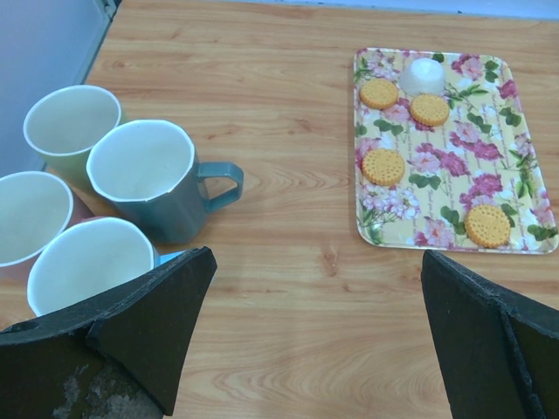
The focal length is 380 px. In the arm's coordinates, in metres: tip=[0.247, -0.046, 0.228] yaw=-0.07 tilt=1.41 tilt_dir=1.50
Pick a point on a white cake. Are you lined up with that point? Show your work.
White cake: pixel (424, 74)
Spot straight below the gripper: (307, 354)
Gap right in the picture ~ 0.142 m
Gap up in the picture ~ 0.330 m
Picture right, in the arm's axes = (cos(yaw), sin(yaw)) = (cos(-0.07), sin(-0.07)) = (0.998, -0.070)
Picture up, in the arm's axes = (-sin(yaw), cos(yaw)) = (0.070, 0.998)
Move = gap right * picture right + gap up * picture up = 0.142 * (0.998, -0.070) + 0.330 * (0.070, 0.998) = (0.165, 0.319) m
Goal = tip + move = (0.247, -0.046) + (0.165, 0.319) = (0.412, 0.273) m
Distance to move = sqrt(0.165**2 + 0.319**2) = 0.359 m
Lined up (within 0.02 m)? 0.359 >= 0.02, so no
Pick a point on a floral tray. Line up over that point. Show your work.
Floral tray: pixel (472, 168)
Spot straight below the gripper: (307, 354)
Gap right in the picture ~ 0.190 m
Gap up in the picture ~ 0.208 m
Picture right, in the arm's axes = (cos(yaw), sin(yaw)) = (cos(-0.07), sin(-0.07)) = (0.998, -0.070)
Picture up, in the arm's axes = (-sin(yaw), cos(yaw)) = (0.070, 0.998)
Move = gap right * picture right + gap up * picture up = 0.190 * (0.998, -0.070) + 0.208 * (0.070, 0.998) = (0.204, 0.194) m
Goal = tip + move = (0.247, -0.046) + (0.204, 0.194) = (0.451, 0.148) m
Distance to move = sqrt(0.204**2 + 0.194**2) = 0.282 m
Already lined up (within 0.02 m)? 0.282 >= 0.02, so no
